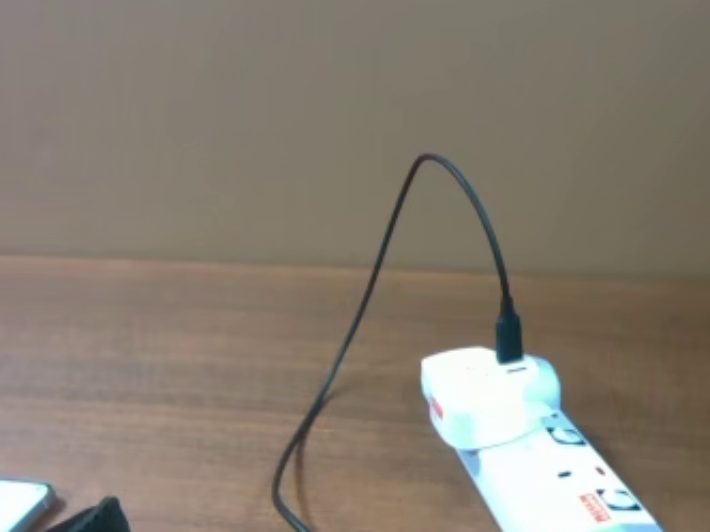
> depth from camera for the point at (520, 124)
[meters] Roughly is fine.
From where the picture was taken, the point at (520, 124) is about 0.58 m away.
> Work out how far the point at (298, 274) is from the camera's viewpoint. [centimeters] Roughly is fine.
The point at (298, 274) has a depth from the camera of 66 cm.
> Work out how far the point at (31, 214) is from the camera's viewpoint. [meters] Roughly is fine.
The distance between the lens and the point at (31, 214) is 0.74 m.
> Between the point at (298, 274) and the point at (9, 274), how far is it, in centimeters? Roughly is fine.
Taking depth into account, the point at (9, 274) and the point at (298, 274) are 27 cm apart.
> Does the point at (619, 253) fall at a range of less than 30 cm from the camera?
nope
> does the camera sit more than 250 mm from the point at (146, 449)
yep
